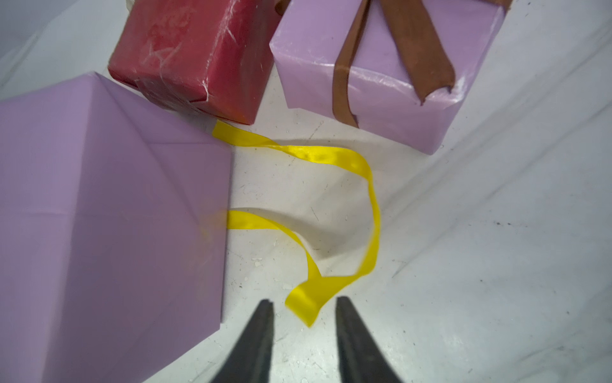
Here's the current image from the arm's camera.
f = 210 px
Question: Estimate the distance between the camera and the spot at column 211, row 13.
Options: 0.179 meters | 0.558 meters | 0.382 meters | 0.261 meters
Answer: 0.179 meters

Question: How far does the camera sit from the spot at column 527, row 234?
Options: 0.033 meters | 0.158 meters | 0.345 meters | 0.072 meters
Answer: 0.158 meters

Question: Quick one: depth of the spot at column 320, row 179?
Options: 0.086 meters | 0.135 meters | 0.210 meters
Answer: 0.210 meters

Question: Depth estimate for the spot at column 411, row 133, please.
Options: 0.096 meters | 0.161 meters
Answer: 0.161 meters

